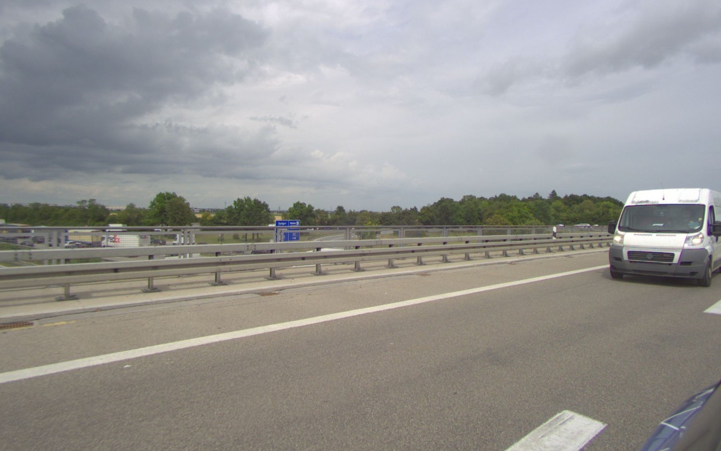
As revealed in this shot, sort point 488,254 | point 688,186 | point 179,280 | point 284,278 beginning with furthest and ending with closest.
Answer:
point 488,254, point 688,186, point 284,278, point 179,280

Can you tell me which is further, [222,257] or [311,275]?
[311,275]

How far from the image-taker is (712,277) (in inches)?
454

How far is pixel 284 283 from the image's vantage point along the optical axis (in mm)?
8898

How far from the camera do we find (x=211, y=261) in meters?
8.21

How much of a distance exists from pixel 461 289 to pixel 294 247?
12.9 feet

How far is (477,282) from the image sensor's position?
10.1 m

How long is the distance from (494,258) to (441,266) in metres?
3.76

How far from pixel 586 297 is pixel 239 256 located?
700 cm

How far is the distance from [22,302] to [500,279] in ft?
32.5

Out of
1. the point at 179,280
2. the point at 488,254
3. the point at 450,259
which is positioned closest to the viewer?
the point at 179,280

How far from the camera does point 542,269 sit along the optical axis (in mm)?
12948

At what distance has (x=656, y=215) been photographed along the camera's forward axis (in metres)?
12.0

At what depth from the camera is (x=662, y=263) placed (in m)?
10.1

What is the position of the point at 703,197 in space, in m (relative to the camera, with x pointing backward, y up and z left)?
(-10.76, 0.69, -8.71)

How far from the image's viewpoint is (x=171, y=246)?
25.8ft

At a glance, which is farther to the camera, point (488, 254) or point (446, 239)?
point (488, 254)

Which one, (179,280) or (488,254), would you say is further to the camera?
(488,254)

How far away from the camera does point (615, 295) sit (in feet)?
27.7

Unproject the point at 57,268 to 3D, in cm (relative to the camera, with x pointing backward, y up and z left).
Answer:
(-644, -66, 489)

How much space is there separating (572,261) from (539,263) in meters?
1.94

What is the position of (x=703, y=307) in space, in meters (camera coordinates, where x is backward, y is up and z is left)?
(-7.40, -1.37, -5.96)

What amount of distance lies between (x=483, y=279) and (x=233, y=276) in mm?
6166
